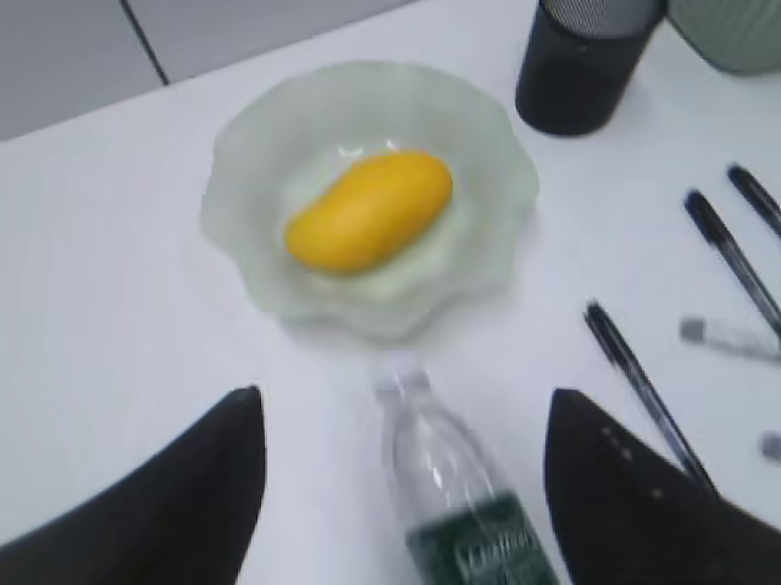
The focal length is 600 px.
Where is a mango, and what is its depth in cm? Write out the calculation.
Position in the image: (383, 204)
Edge pixels: (310, 268), (435, 158)
Apparent size = √((435 − 310)² + (268 − 158)²) = 167 px
Physical size ≈ 10.9 cm
Depth = focal length × physical size ÷ apparent size = 600 × 10.9 ÷ 167 = 39.2 cm
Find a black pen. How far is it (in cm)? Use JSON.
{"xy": [605, 332], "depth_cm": 38.0}
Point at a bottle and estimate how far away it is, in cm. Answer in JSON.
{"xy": [470, 533], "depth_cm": 29.3}
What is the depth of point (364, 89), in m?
0.432
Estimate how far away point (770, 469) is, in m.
0.350
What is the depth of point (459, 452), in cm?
31.5
